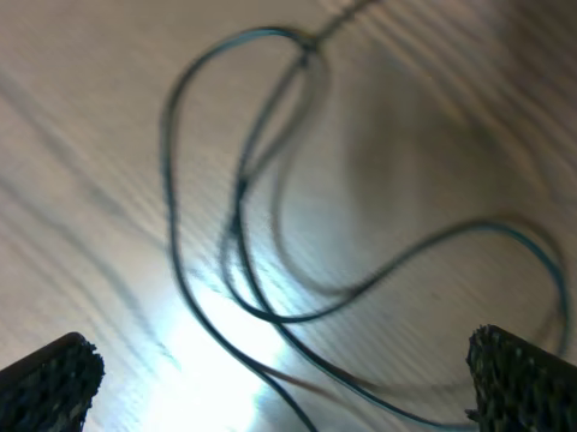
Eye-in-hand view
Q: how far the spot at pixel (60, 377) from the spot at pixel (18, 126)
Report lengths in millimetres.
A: 278
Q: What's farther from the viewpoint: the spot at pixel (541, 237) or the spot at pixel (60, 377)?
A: spot at pixel (541, 237)
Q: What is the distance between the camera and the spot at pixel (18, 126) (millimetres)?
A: 287
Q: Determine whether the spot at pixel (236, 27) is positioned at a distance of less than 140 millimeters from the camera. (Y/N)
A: N
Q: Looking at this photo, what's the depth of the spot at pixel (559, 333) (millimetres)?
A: 234
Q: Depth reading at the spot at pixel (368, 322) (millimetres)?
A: 252
